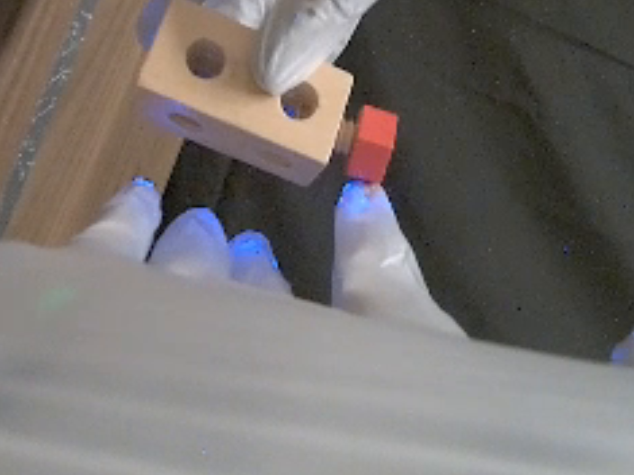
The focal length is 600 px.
What's the z-distance of the screw from the camera? Answer in a sentence. -> The depth is 15.9 cm.
Depth to the block at <249, 90>, please. Tell me briefly. -> Roughly 16.8 cm.
